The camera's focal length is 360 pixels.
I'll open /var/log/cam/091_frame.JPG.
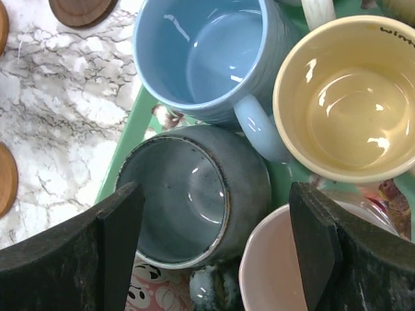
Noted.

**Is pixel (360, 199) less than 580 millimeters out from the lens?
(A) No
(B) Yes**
B

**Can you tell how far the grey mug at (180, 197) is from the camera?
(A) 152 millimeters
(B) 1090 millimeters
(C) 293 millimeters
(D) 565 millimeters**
C

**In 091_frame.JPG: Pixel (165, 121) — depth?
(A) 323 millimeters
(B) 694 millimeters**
A

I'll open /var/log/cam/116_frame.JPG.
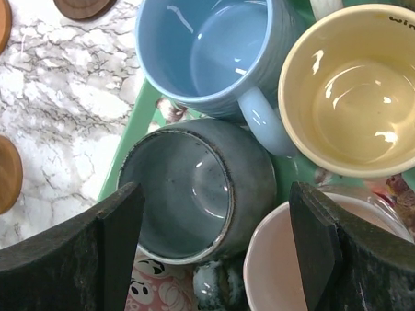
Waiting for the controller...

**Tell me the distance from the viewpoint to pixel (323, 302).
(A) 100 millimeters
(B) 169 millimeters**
A

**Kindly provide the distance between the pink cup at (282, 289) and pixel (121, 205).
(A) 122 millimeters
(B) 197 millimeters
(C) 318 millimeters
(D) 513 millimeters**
A

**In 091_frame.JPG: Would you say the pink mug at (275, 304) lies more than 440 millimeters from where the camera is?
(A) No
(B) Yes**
A

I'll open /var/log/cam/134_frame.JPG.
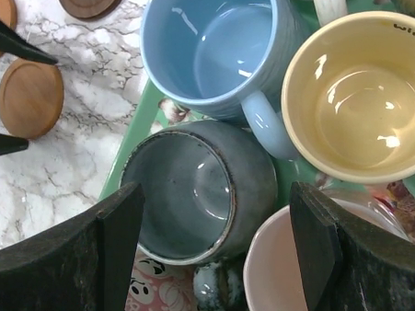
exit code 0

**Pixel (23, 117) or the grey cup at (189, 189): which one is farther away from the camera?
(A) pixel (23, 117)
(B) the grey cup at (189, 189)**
A

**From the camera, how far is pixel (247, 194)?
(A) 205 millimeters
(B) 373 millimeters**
A

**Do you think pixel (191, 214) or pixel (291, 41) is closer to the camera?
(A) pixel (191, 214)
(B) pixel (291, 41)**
B

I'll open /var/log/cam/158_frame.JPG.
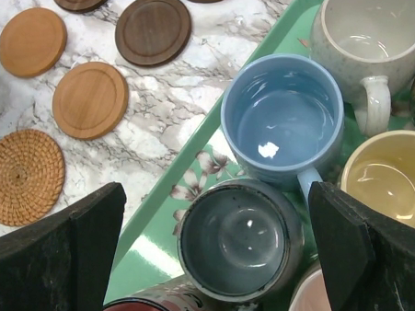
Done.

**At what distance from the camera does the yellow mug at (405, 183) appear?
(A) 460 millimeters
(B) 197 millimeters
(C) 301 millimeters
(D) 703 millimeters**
C

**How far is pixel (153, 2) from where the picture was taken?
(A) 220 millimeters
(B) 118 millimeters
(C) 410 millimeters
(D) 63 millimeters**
C

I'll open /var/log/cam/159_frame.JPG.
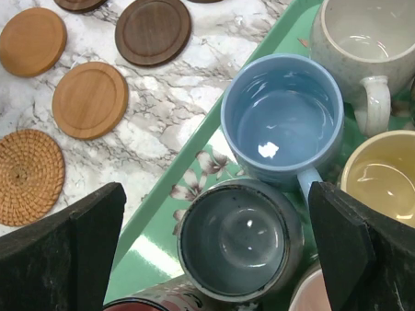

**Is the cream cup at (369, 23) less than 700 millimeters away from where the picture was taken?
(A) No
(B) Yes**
B

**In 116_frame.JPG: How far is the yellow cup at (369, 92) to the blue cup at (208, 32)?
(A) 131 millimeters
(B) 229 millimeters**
A

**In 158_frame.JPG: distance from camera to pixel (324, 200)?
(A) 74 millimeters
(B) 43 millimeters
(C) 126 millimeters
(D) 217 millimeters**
C

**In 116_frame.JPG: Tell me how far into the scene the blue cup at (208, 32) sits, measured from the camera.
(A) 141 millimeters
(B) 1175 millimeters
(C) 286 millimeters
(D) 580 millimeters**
C

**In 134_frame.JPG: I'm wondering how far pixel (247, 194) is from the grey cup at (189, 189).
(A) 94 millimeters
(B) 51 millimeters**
A

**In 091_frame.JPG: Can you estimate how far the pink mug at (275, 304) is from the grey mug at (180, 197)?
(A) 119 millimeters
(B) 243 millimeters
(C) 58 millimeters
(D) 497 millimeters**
A

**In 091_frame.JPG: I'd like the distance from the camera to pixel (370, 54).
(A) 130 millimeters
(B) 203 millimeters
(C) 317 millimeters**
B

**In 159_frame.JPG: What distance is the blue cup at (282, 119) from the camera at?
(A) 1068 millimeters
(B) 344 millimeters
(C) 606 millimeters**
B

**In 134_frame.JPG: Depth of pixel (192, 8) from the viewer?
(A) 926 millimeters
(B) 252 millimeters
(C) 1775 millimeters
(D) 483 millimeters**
B

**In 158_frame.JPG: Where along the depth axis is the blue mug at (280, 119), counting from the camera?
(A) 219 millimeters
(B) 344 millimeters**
B

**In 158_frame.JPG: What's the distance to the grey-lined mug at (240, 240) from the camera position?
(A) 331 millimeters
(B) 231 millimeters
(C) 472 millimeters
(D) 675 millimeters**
A

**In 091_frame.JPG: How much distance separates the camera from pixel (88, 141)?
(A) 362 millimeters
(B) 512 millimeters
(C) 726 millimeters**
A

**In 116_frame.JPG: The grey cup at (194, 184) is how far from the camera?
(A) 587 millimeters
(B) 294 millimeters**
B

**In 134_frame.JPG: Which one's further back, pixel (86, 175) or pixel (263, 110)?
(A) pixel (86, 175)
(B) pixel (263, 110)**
A

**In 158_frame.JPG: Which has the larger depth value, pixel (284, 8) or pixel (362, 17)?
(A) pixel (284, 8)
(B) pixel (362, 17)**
A

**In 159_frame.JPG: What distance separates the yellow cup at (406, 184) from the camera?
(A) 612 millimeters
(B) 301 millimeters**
B

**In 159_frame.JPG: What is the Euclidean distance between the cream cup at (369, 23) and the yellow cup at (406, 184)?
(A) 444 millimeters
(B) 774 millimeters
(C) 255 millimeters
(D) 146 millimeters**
D

